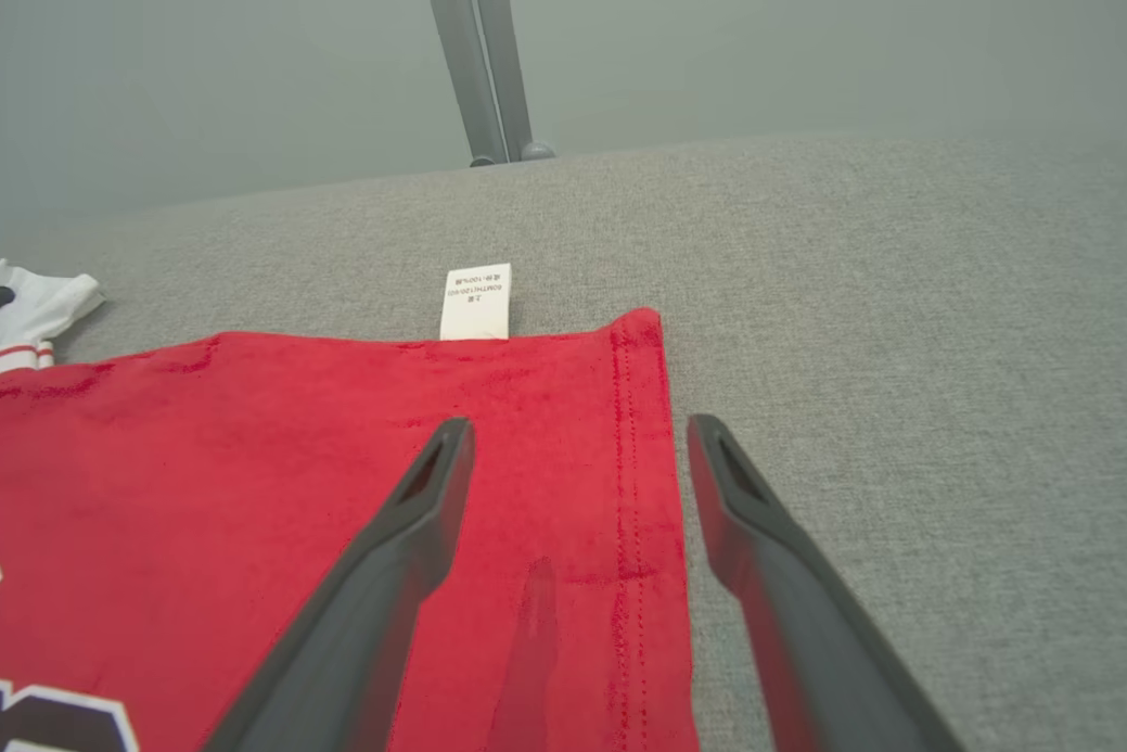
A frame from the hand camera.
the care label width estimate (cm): 2.7
